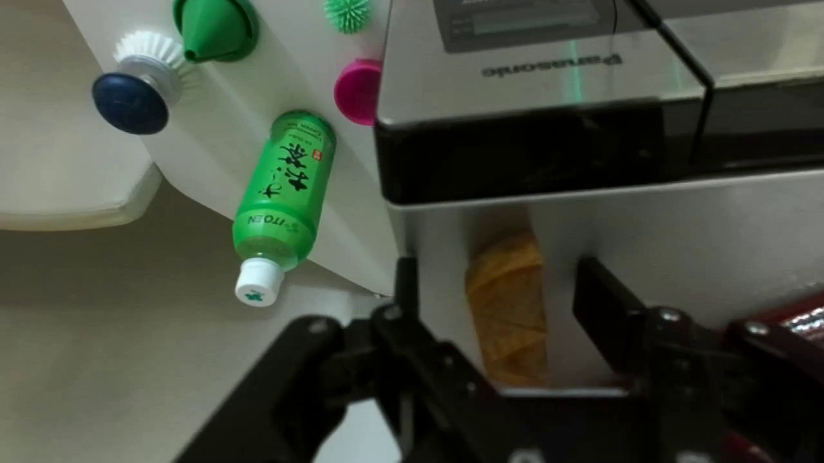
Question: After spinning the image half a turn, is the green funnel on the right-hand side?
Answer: yes

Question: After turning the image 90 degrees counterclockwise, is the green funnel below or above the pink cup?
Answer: below

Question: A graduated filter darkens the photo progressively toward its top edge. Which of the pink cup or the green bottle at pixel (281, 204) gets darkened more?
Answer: the pink cup

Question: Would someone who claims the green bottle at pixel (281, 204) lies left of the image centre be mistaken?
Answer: no

